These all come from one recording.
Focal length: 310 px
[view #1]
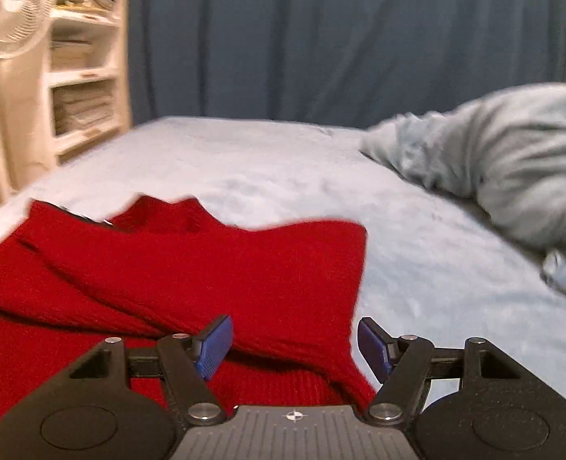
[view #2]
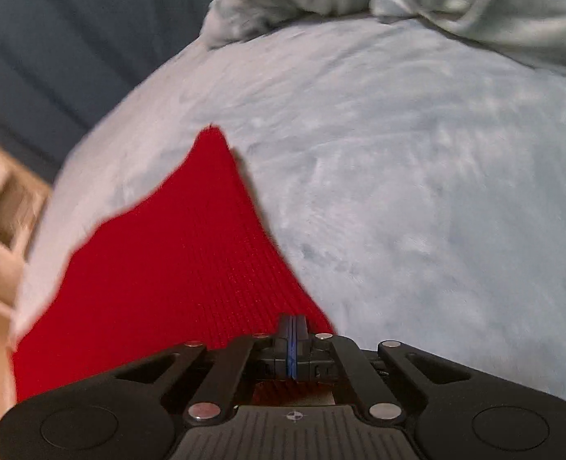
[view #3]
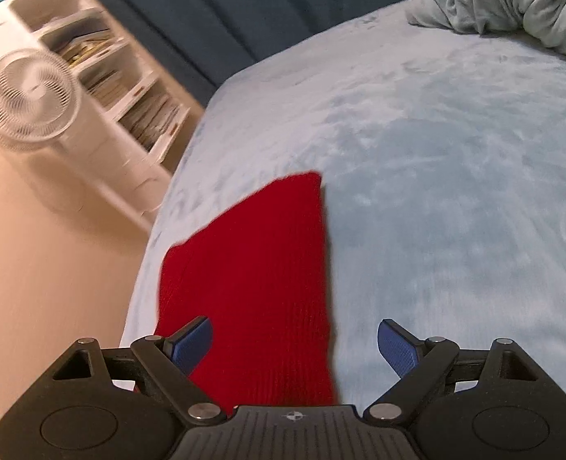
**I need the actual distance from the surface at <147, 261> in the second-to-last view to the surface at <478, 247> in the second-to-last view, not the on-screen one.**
24.7 cm

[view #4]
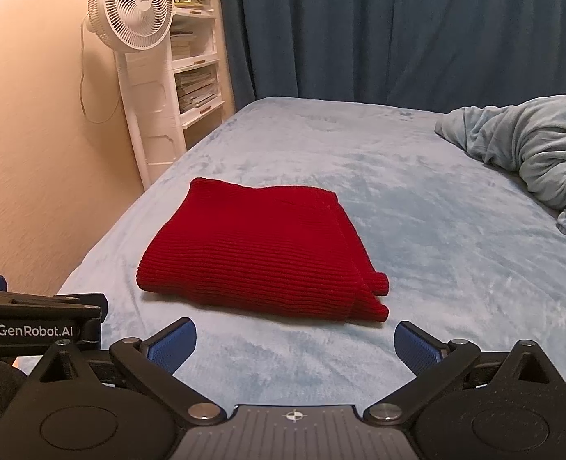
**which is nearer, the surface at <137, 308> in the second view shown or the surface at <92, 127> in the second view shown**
The surface at <137, 308> in the second view shown

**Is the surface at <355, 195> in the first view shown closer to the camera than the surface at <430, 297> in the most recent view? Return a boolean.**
False

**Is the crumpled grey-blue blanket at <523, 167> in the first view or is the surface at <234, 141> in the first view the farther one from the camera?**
The surface at <234, 141> in the first view

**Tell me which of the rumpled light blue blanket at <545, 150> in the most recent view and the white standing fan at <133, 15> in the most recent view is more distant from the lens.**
The white standing fan

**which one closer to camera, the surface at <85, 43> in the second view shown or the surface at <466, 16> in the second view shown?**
The surface at <466, 16> in the second view shown

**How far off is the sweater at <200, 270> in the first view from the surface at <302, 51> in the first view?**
106.8 cm

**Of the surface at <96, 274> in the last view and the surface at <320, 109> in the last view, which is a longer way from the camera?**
The surface at <320, 109> in the last view

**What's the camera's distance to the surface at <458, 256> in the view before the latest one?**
27.5 cm

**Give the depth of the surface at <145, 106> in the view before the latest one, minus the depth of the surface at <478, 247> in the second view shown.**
96.0 cm

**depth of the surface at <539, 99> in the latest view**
55.6 cm

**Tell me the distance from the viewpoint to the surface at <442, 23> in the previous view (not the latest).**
61.7 cm

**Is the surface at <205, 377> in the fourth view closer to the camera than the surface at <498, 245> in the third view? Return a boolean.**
False

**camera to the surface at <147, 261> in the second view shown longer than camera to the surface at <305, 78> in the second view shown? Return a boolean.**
False

